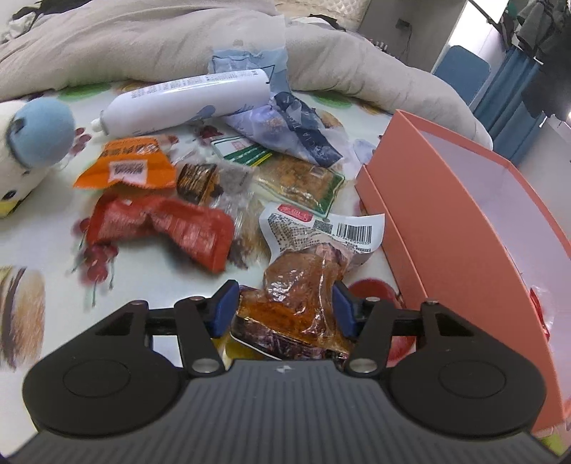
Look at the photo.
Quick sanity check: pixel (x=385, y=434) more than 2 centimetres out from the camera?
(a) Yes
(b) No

(a) Yes

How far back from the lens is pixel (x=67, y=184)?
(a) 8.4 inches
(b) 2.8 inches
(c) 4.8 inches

(a) 8.4 inches

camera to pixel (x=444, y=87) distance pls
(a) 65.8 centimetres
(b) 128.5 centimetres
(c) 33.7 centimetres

(a) 65.8 centimetres

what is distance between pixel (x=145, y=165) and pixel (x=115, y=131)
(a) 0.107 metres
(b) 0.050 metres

(a) 0.107 metres

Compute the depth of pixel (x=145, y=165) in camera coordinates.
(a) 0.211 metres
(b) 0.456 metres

(a) 0.211 metres

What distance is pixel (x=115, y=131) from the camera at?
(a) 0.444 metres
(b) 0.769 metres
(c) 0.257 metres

(c) 0.257 metres

